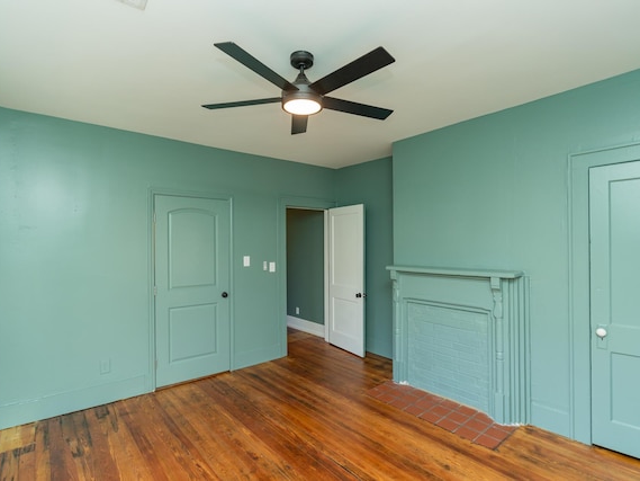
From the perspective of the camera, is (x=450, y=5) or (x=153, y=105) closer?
(x=450, y=5)

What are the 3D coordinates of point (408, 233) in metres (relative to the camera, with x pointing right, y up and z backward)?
(1.01, 0.08, -3.77)

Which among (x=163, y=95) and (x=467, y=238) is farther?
(x=467, y=238)

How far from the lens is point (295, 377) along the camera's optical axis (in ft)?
12.8

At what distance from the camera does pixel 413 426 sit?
9.22ft

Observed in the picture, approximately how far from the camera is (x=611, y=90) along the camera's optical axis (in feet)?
7.96

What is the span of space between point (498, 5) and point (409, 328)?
2.89 meters

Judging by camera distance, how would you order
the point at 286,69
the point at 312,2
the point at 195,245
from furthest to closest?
1. the point at 195,245
2. the point at 286,69
3. the point at 312,2

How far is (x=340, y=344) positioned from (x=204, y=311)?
203 cm

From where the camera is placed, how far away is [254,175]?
439 centimetres

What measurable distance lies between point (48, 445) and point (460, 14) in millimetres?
4083

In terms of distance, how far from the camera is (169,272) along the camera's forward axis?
3.72 m

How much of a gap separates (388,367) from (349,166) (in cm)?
288

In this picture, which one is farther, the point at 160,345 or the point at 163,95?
the point at 160,345

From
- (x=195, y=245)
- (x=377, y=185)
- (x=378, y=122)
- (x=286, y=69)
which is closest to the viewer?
(x=286, y=69)

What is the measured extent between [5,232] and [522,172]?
177 inches

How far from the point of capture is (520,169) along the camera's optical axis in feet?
9.54

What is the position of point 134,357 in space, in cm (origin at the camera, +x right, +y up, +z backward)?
(-192, -121, -348)

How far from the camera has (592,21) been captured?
70.6 inches

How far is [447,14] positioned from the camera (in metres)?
1.72

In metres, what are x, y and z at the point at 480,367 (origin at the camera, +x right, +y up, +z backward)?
(1.48, -1.17, -3.05)

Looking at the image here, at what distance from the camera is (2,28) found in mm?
1859

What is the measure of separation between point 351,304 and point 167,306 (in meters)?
2.34
